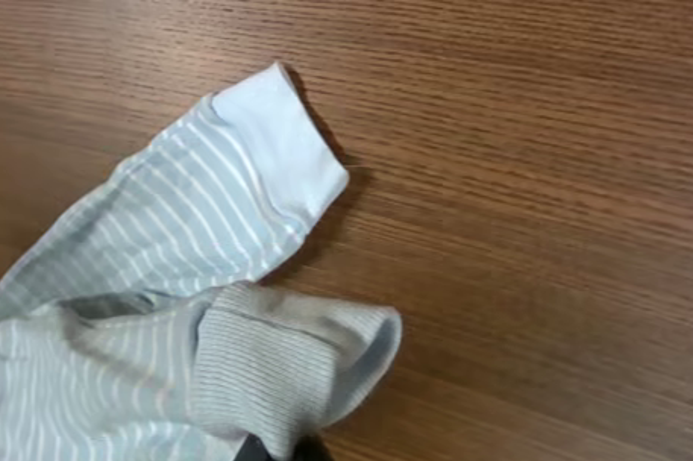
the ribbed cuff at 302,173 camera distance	212 millimetres
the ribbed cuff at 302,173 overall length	66 millimetres
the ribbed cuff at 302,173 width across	30 millimetres
